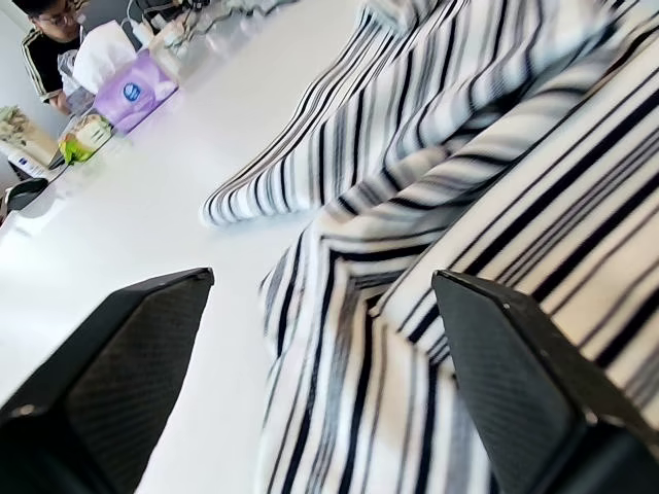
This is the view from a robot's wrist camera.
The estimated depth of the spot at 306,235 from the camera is 154 mm.
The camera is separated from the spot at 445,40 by 183 mm.
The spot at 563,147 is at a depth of 114 mm.
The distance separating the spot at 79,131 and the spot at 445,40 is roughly 689 mm.
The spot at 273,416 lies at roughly 120 mm from the camera.
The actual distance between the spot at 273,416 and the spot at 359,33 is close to 310 mm.
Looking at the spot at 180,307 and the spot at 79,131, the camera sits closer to the spot at 180,307.
